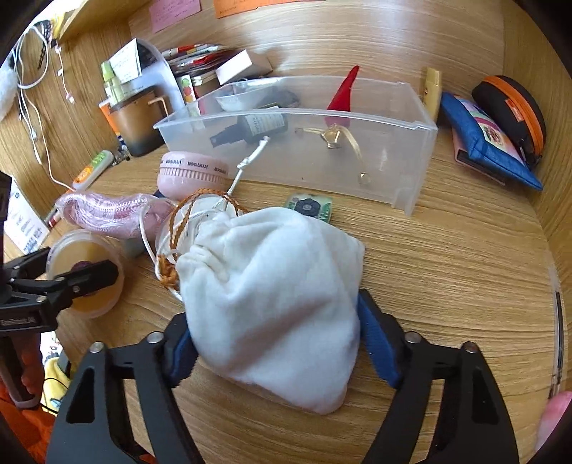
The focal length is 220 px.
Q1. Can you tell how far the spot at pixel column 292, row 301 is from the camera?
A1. 8.4 cm

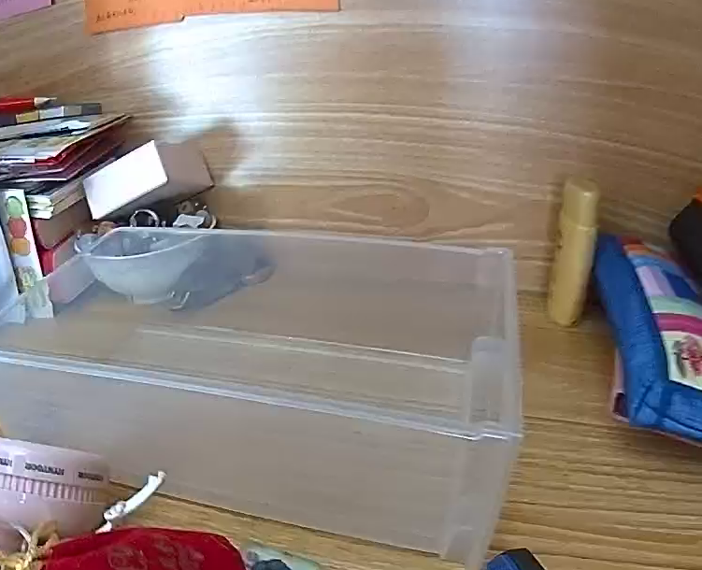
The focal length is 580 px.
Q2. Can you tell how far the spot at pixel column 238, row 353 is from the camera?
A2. 36.1 cm

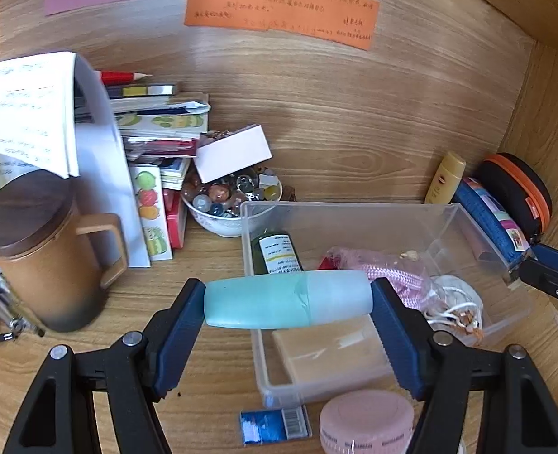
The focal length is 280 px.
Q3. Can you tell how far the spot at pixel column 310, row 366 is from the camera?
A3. 15.5 cm

